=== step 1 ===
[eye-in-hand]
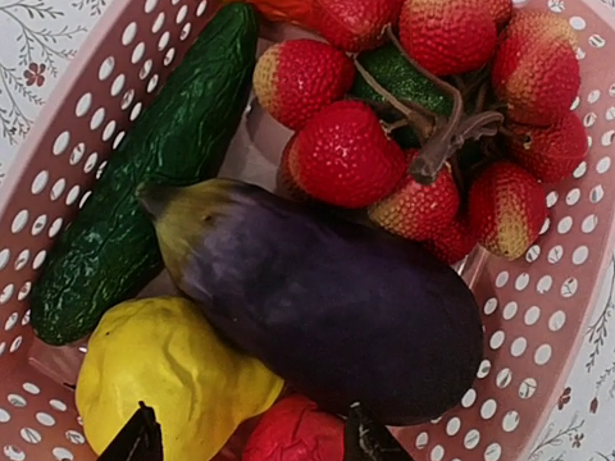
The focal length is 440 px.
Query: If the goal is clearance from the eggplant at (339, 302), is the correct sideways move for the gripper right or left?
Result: Left
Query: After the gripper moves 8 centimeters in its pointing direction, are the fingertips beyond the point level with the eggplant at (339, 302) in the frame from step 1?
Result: Yes
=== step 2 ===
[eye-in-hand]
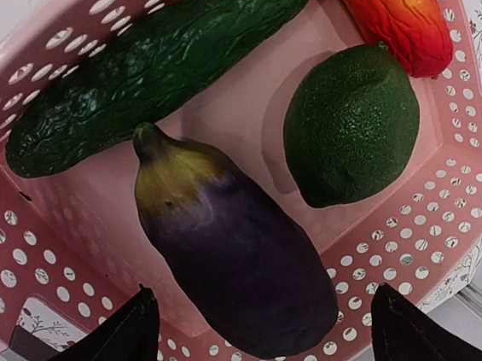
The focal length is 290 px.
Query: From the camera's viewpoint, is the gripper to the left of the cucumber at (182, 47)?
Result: No
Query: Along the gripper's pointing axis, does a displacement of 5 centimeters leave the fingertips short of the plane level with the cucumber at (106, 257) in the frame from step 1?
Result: Yes
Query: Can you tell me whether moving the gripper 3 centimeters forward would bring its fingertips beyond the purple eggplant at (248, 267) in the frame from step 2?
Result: Yes
